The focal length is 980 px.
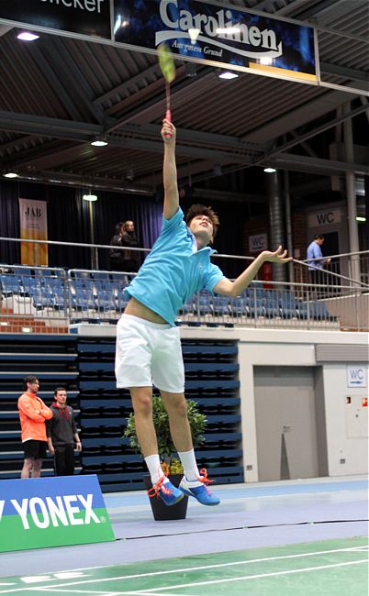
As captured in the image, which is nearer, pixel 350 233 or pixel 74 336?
pixel 74 336

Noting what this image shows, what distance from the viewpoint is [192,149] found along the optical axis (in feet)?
86.5

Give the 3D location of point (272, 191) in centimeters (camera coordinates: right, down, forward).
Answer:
(280, -341, 3120)

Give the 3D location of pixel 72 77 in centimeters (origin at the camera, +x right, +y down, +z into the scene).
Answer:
(-264, -518, 2292)

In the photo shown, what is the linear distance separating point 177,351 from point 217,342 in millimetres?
14274

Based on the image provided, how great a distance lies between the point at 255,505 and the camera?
12.2 meters

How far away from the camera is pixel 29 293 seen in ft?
60.8

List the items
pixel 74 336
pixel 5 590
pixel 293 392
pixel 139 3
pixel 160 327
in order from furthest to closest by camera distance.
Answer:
pixel 293 392 > pixel 74 336 > pixel 139 3 > pixel 160 327 > pixel 5 590

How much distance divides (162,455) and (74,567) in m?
5.69

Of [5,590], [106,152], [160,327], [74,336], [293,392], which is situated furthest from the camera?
[106,152]

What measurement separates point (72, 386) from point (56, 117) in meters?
7.91

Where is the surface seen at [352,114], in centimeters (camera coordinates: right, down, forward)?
(437, -480, 2550)

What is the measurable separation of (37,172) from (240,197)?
784cm

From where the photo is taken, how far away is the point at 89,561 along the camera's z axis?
256 inches

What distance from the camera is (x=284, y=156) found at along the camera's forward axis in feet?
90.6

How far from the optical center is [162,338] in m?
6.88

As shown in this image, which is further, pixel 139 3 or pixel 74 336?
pixel 74 336

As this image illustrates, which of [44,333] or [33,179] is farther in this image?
[33,179]

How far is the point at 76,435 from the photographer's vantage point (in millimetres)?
17406

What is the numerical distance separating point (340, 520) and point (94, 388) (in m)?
10.8

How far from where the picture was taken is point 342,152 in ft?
98.2

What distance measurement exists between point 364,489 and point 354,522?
7.24m

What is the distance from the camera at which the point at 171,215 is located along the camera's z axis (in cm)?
695
